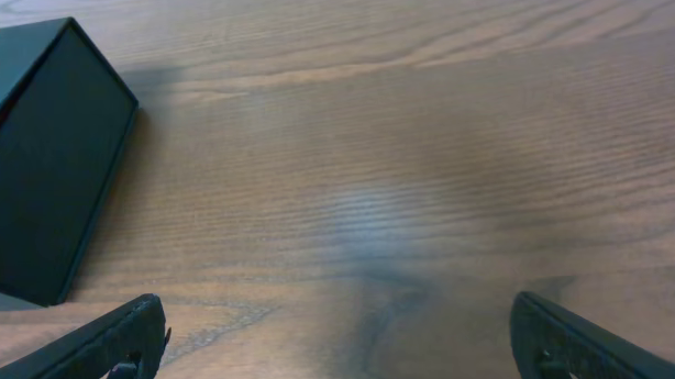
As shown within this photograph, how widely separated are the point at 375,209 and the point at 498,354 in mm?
101

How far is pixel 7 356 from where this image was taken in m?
0.20

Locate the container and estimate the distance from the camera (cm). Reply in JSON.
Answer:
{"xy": [39, 159], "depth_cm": 20.9}

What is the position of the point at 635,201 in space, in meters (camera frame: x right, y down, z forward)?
(0.171, 0.007, 0.204)

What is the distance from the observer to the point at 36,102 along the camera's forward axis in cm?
21.1

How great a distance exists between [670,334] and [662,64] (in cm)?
19.7

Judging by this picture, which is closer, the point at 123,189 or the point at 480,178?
the point at 480,178

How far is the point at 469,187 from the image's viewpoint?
0.22 m

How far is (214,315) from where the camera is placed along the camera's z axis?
7.88 inches

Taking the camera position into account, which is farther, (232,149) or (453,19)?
(453,19)

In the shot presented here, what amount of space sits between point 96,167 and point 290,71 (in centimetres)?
16.8

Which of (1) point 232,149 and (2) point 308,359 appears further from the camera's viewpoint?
(1) point 232,149

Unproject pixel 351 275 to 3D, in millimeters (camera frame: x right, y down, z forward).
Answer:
(8, 49, 203)

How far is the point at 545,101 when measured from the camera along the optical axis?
25.2 cm

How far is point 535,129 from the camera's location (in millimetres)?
241

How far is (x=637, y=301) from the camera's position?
17.7cm

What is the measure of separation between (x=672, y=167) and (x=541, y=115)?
0.253ft

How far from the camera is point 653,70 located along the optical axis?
25.4 cm
